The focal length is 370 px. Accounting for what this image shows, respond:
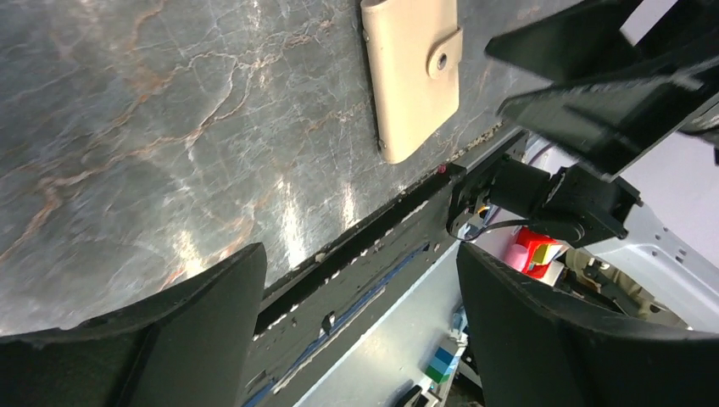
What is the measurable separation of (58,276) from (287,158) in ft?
0.35

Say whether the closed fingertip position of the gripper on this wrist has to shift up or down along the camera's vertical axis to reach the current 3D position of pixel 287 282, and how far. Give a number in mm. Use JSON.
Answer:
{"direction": "down", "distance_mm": 35}

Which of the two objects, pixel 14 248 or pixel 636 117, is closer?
pixel 14 248

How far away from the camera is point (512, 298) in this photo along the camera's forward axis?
0.09 m

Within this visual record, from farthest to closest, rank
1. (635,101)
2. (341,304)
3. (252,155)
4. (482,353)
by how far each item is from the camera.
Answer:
1. (341,304)
2. (635,101)
3. (252,155)
4. (482,353)

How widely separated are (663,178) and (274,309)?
26.60 inches

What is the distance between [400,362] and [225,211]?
42.9 centimetres

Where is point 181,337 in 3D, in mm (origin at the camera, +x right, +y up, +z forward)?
(-40, -28, 78)

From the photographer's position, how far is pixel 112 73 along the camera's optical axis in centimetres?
11.9

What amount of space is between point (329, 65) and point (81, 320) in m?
0.16

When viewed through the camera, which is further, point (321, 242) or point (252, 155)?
point (321, 242)

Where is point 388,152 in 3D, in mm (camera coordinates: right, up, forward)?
(16, 36, 248)

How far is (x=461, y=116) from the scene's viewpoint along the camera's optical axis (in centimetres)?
34.3

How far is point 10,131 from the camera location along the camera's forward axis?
4.18 inches

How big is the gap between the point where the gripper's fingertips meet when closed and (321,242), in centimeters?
10.7

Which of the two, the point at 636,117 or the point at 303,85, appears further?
the point at 636,117

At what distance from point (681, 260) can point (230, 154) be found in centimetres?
44.3

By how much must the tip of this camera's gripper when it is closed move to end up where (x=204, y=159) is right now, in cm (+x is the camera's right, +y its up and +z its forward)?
(-6.7, 3.8, 0.9)

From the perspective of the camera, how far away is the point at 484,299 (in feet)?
0.37

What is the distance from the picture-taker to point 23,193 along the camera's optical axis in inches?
4.51

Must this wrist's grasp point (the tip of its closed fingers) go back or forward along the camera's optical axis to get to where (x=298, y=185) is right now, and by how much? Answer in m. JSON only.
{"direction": "forward", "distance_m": 0.061}

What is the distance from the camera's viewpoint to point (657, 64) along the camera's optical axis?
0.608 feet

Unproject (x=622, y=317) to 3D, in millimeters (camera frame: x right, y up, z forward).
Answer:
(55, -24, 78)

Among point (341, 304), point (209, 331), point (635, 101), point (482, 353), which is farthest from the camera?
point (341, 304)

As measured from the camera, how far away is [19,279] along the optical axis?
12.3 cm

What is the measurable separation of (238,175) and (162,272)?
55mm

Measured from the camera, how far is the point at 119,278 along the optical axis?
0.15 meters
